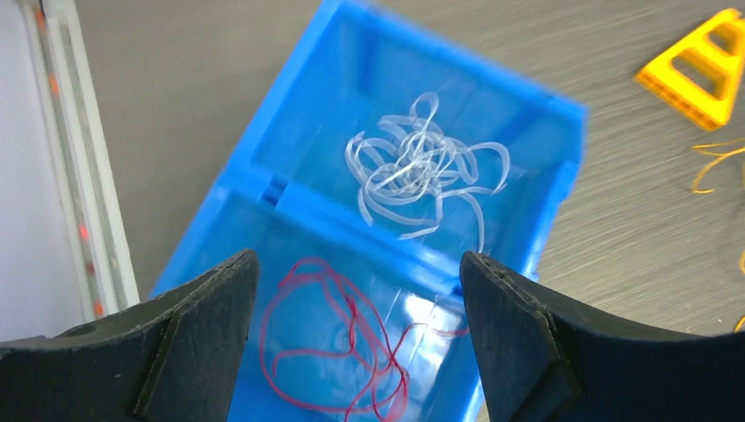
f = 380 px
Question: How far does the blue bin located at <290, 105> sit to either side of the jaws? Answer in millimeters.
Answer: left: 56 mm

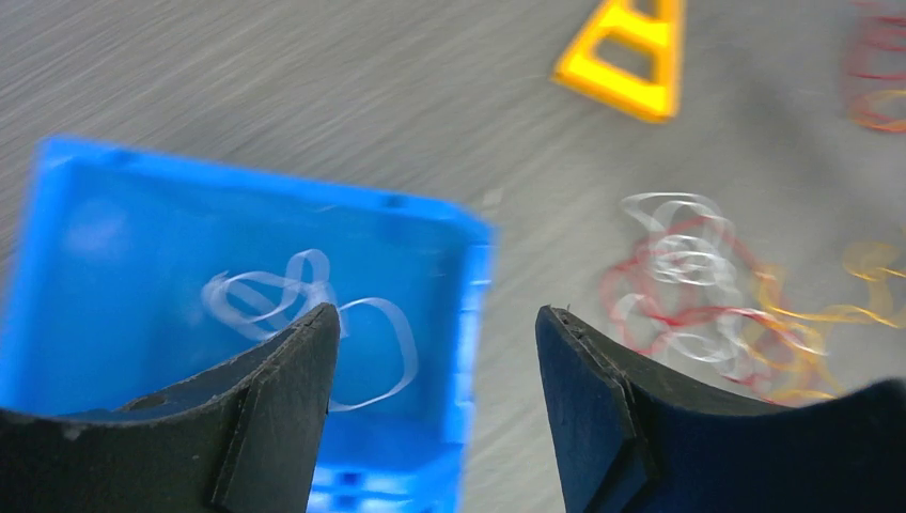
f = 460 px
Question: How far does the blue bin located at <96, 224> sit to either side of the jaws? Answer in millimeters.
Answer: left: 193 mm

